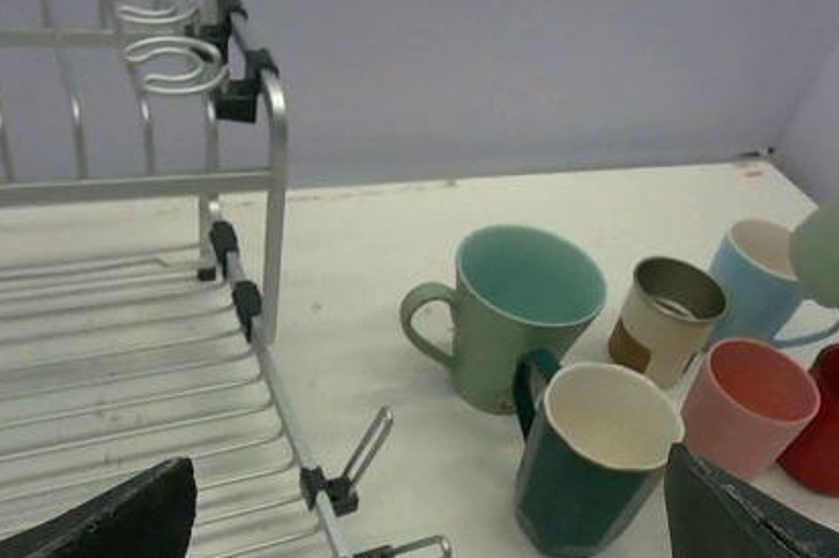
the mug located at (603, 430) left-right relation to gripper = right
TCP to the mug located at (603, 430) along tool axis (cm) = 22.1
